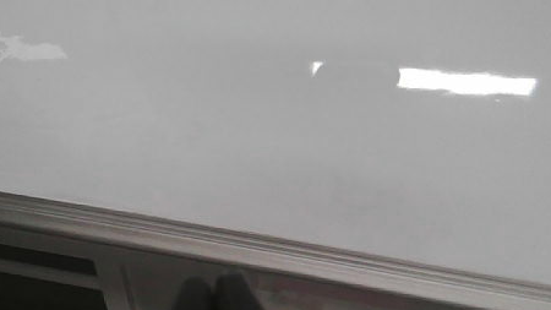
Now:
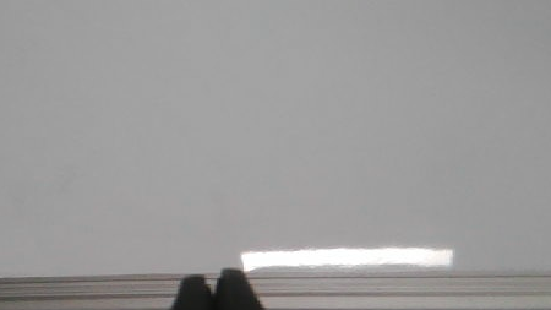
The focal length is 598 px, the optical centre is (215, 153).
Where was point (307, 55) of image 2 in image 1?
[460, 46]
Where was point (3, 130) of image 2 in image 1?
[136, 74]
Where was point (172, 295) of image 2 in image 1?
[282, 255]
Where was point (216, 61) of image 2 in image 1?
[358, 37]
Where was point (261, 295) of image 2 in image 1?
[365, 272]
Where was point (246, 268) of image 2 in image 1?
[355, 244]
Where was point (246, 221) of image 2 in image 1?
[362, 202]
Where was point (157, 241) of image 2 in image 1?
[274, 205]
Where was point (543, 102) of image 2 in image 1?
out of view
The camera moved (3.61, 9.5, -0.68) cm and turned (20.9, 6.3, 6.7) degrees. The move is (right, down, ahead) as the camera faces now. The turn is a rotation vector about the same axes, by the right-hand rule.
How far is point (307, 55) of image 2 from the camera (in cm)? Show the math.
Match in image 1: (460, 46)
Lens distortion: small
Corrected for the turn = (460, 46) rotated by (-20.9, -6.3, -6.7) degrees = (384, 243)
Shift in y = 243 - 55 = 188 px
Pixels from centre = 243 - 153 = 90 px
Depth = (focal length * move down - pixels from centre * move ahead) / shift = (598 * 9.5 - 90 * (-0.68)) / 188 = (5681 - (-61.2)) / 188 = 5742.2 / 188 = 30.5 cm
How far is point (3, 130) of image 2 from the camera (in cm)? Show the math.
Match in image 1: (136, 74)
Lens distortion: small
Corrected for the turn = (136, 74) rotated by (-20.9, -6.3, -6.7) degrees = (69, 310)
Shift in y = 310 - 130 = 180 px
Pixels from centre = 310 - 153 = 157 px
Depth = (focal length * move down - pixels from centre * move ahead) / shift = (598 * 9.5 - 157 * (-0.68)) / 180 = (5681 - (-106.76)) / 180 = 5787.76 / 180 = 32.2 cm
